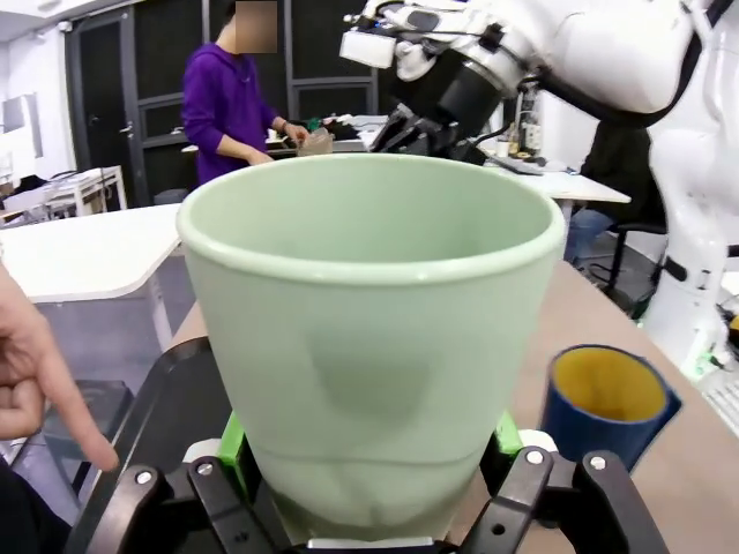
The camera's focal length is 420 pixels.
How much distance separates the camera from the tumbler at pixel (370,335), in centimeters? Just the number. 6.2
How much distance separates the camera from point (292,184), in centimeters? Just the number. 11.9
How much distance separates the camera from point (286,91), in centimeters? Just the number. 405.0
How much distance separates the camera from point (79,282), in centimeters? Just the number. 63.3
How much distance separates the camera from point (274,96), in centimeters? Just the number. 404.9
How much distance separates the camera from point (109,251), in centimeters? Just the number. 78.8
